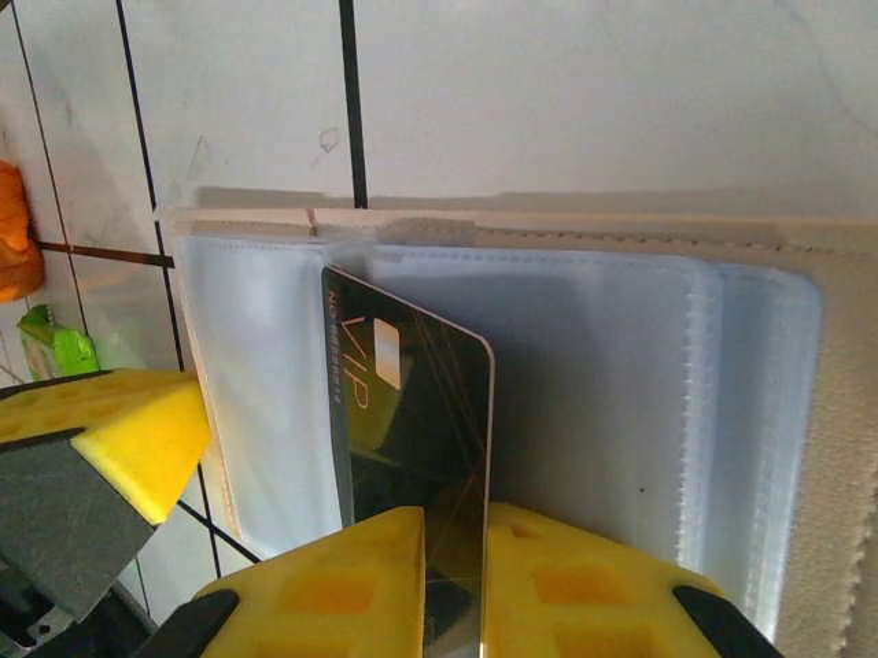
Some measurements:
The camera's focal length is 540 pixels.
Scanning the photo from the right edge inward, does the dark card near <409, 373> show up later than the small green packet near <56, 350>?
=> no
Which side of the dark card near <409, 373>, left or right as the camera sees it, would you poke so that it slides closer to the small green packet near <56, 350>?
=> right
